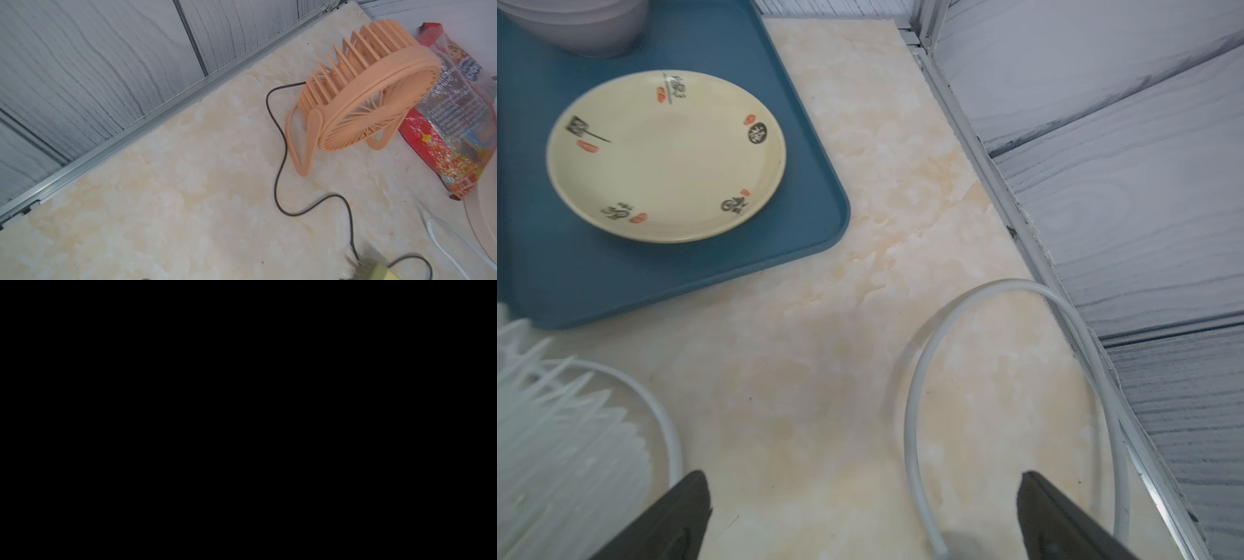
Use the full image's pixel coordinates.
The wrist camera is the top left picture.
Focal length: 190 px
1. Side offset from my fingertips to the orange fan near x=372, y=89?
11.2cm right
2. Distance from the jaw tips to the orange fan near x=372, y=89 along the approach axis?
Around 11.0cm
